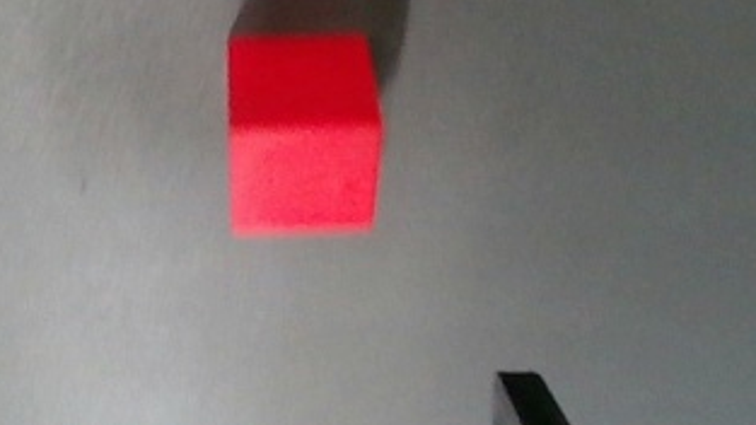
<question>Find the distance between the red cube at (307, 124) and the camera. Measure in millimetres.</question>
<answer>About 205 millimetres from the camera.</answer>
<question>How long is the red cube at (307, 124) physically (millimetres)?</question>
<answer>That's around 48 millimetres.</answer>
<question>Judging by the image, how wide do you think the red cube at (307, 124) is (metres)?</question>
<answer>My estimate is 0.033 metres.</answer>
